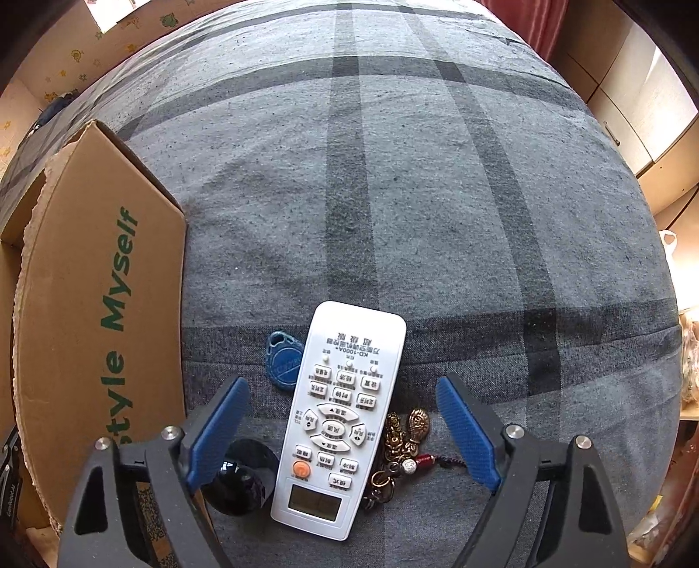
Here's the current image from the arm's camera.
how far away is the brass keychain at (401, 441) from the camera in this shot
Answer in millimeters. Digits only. 130
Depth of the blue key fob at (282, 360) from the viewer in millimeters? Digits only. 142
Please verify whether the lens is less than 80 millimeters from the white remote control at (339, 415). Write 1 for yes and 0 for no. 0
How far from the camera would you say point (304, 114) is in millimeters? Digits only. 189
